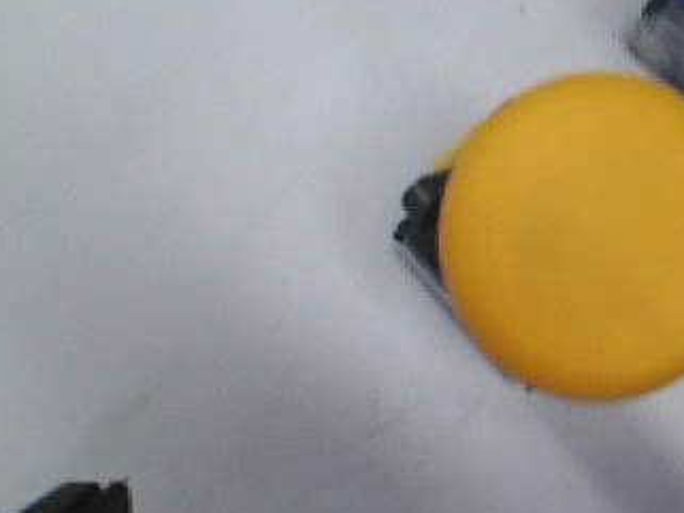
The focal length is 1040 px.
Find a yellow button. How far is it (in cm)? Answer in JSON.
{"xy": [599, 226], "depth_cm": 12.2}
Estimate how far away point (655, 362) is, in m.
0.123
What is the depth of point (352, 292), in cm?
19.3
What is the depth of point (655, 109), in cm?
12.3
